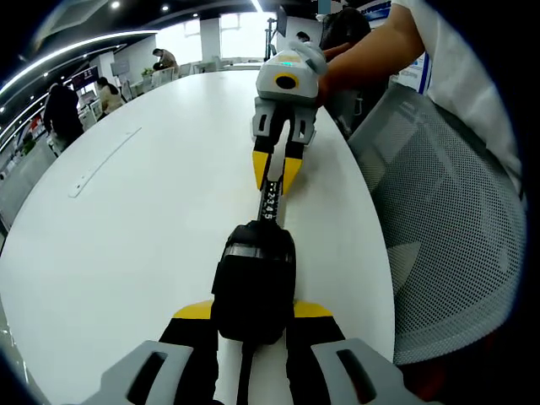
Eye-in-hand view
Estimate depth: point (240, 135).
(1) 35.1 cm
(2) 74.7 cm
(3) 159.4 cm
(1) 35.1 cm

Tell me whether point (180, 209) is closer to the camera than point (229, 180).
(1) Yes
(2) No
(1) Yes

Which is further into the scene, point (344, 242) or point (129, 186)?
(1) point (344, 242)
(2) point (129, 186)
(2) point (129, 186)

By what amount is point (168, 195) deeper than point (330, 243)?
(1) 3.9 cm
(2) 6.2 cm
(1) 3.9 cm

How far are point (180, 209) and point (129, 186) from each other?
(1) 9.5 cm
(2) 19.7 cm
(3) 28.3 cm
(4) 13.6 cm
(4) 13.6 cm

